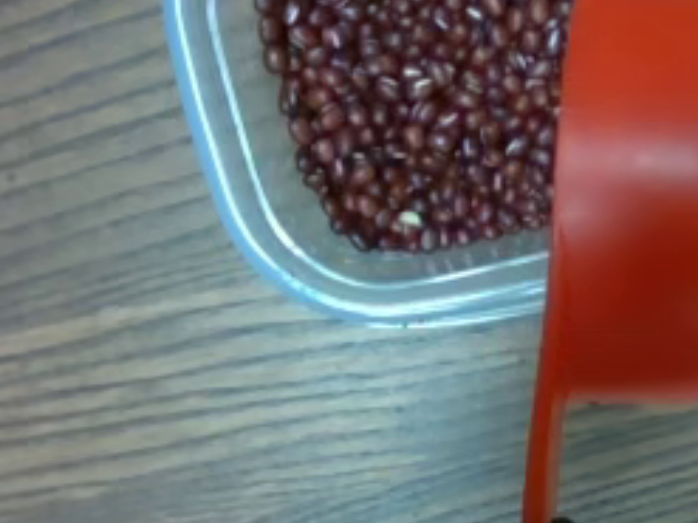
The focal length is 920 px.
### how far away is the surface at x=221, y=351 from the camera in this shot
The distance from the camera to the surface at x=221, y=351 is 11.7 in.

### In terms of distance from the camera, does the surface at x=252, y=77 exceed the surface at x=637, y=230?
yes

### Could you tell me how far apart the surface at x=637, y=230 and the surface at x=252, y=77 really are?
distance from the surface at x=637, y=230 to the surface at x=252, y=77 is roughly 6.0 in

